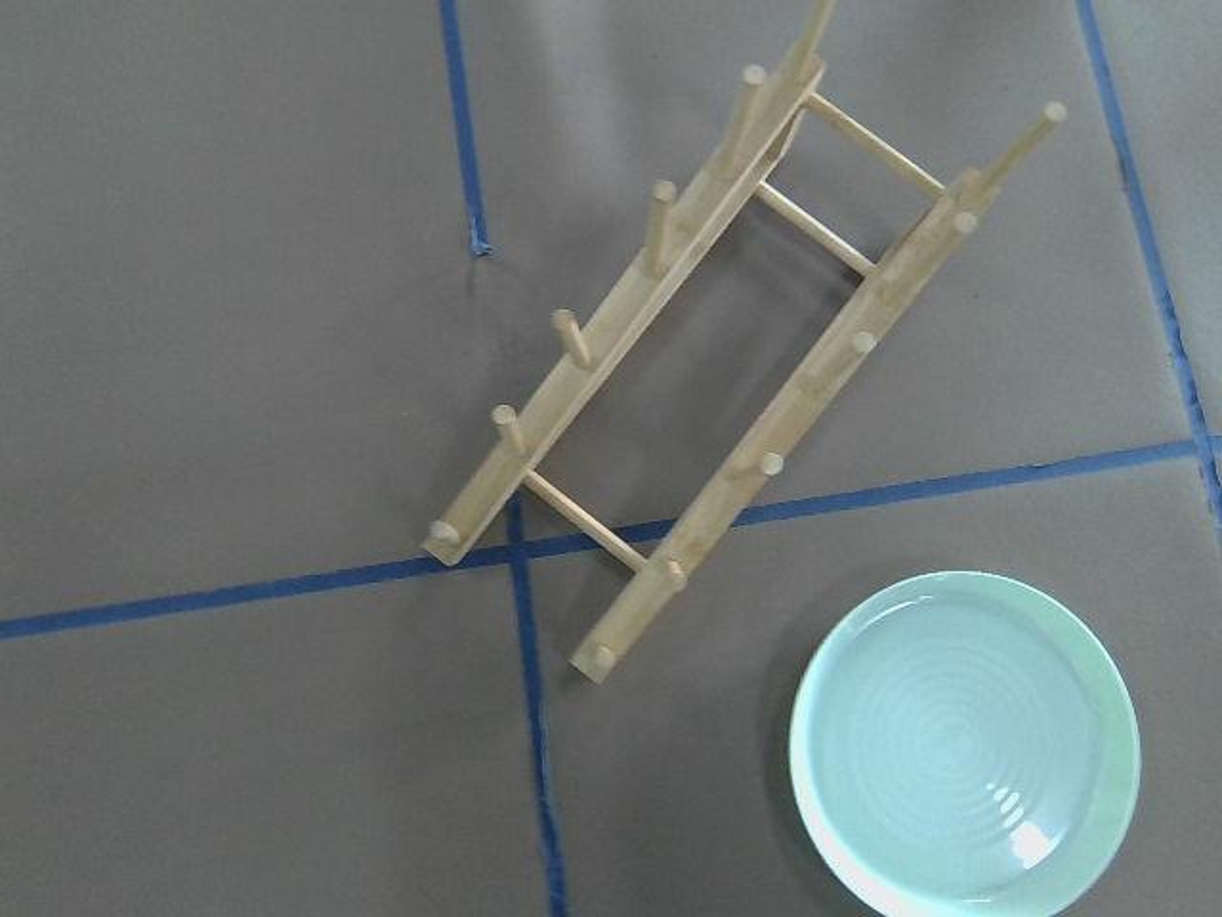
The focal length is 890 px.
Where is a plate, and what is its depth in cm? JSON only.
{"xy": [965, 749], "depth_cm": 47.9}
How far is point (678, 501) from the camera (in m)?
0.498
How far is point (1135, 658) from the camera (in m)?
0.496
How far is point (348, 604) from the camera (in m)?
0.480
